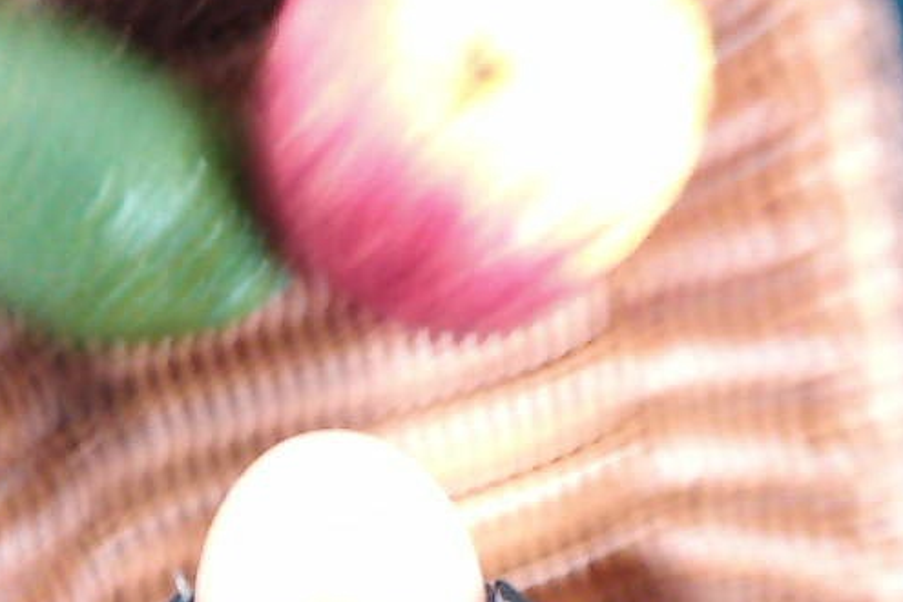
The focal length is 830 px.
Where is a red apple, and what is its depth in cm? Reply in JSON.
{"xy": [477, 141], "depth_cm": 11.6}
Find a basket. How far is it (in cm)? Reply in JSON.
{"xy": [675, 458], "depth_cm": 18.8}
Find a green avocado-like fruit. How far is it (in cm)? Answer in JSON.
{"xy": [33, 168], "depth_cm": 13.0}
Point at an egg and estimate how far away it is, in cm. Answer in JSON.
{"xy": [342, 595], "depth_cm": 10.8}
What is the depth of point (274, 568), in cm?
11.0
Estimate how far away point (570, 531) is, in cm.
20.1
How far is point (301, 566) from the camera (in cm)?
10.9
